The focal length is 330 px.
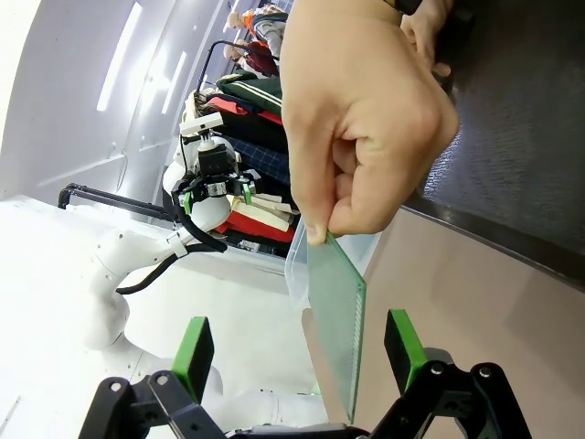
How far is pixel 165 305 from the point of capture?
1713mm

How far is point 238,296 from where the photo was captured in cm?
185.6

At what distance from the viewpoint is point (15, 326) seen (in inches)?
47.42

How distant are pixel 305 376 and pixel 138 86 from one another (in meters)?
3.536

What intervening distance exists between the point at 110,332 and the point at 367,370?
1.873 feet

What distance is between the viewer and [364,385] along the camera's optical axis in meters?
0.476

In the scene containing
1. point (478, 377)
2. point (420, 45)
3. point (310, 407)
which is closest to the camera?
point (478, 377)

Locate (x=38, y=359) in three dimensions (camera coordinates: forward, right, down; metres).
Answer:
(1.213, -1.286, 0.675)

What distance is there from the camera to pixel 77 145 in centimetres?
245.1

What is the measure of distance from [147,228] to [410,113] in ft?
7.083

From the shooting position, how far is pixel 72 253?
60.82 inches

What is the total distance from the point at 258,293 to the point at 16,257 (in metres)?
1.448

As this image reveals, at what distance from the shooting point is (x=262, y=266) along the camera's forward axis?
2.151 m

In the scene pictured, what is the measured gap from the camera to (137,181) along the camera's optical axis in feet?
15.150

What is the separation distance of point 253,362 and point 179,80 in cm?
472.0

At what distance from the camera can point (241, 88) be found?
5.021 feet

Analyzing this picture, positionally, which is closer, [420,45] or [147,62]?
[420,45]

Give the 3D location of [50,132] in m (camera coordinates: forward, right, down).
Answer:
(1.913, -1.800, -0.702)

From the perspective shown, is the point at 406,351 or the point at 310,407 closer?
the point at 406,351

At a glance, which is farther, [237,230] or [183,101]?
[183,101]

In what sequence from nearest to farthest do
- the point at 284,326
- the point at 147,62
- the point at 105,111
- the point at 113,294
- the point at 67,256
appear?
the point at 113,294, the point at 67,256, the point at 284,326, the point at 105,111, the point at 147,62

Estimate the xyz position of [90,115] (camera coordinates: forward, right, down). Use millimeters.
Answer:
(2483, -1840, -1006)

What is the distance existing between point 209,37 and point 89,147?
12.642 feet
